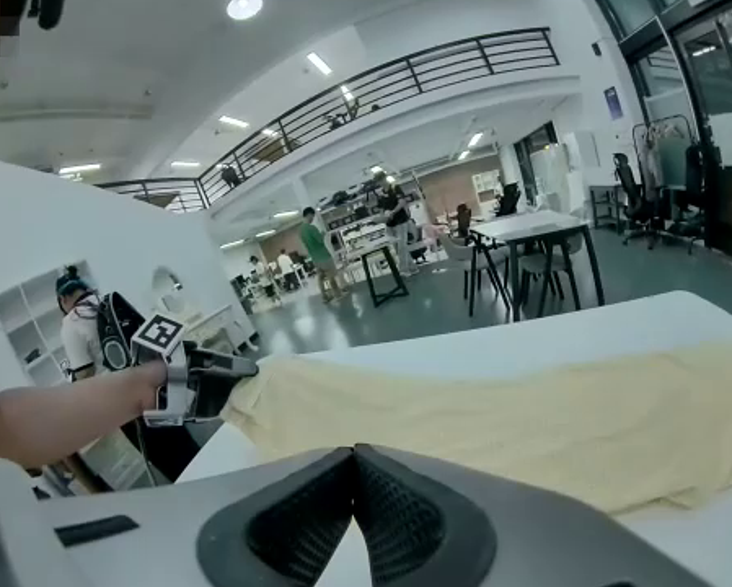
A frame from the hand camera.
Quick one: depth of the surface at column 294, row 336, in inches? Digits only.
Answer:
129.7
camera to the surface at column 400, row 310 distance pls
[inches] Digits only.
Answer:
113.7
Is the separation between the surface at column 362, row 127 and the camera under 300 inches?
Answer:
Yes.
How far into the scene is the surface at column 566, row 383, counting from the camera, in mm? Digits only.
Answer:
319
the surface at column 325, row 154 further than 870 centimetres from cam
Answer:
No.
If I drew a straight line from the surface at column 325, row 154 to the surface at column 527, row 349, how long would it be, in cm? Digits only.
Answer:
480.3
